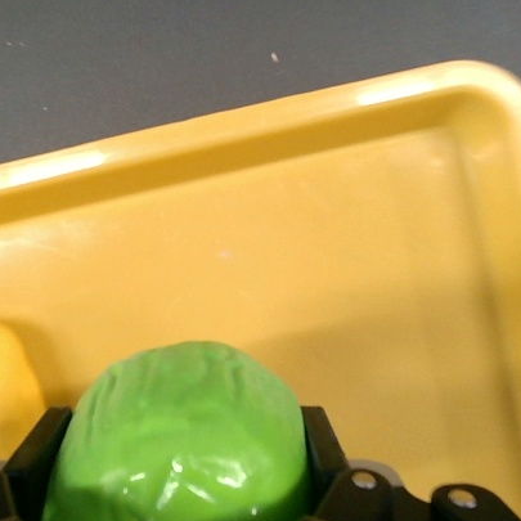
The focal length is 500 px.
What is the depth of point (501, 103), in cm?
22.4
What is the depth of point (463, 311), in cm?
24.9
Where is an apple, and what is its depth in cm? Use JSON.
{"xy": [173, 454], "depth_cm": 11.9}
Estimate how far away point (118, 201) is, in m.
0.253
